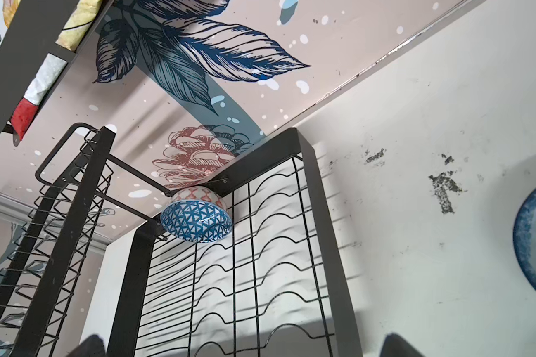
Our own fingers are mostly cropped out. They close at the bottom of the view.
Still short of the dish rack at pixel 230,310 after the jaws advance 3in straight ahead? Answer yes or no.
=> Yes
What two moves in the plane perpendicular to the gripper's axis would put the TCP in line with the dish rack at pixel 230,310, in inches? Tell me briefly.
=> Move 0.6in left and 9.0in down.
